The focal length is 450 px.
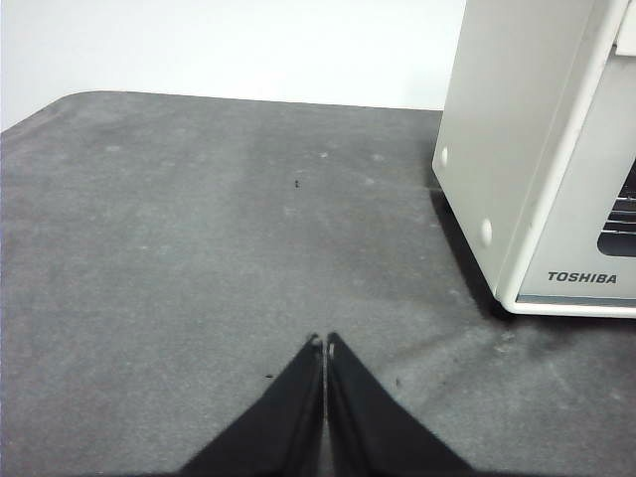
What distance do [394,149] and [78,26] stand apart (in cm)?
46.3

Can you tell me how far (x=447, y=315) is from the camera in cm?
30.5

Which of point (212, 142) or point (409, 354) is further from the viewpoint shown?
point (212, 142)

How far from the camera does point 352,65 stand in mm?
655

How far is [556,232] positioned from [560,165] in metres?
0.040

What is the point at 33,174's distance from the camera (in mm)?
441

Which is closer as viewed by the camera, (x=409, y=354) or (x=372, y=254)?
(x=409, y=354)

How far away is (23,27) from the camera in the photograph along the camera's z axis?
61.6 cm

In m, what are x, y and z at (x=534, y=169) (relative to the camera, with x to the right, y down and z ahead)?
(0.110, -0.037, 0.238)

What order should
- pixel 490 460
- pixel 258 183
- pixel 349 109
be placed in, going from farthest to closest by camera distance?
pixel 349 109 → pixel 258 183 → pixel 490 460

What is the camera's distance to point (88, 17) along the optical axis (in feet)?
2.007

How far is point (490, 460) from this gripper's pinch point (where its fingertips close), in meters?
0.148

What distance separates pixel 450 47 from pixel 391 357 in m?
0.527

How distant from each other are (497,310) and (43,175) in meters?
0.428

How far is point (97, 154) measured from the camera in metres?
0.488

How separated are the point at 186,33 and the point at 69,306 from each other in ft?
1.539

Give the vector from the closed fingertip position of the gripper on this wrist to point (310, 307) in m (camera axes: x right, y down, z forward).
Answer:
(-0.011, 0.017, 0.181)

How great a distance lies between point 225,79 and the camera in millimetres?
661

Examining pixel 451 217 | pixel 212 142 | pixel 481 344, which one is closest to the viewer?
pixel 481 344

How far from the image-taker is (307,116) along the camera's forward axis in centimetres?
63.6

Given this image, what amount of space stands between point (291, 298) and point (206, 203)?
153mm

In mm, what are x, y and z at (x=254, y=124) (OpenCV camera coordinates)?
(-93, -151, 596)

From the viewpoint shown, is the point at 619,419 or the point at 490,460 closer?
the point at 490,460

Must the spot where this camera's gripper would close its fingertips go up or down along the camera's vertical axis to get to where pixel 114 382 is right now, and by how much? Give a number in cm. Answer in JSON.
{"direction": "down", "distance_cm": 4.8}

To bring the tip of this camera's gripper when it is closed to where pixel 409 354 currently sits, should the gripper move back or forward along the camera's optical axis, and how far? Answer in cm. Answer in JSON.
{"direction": "forward", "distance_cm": 15.1}

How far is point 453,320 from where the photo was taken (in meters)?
0.302

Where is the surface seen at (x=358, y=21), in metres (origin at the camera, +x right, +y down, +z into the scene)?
(0.045, -0.300, 0.623)
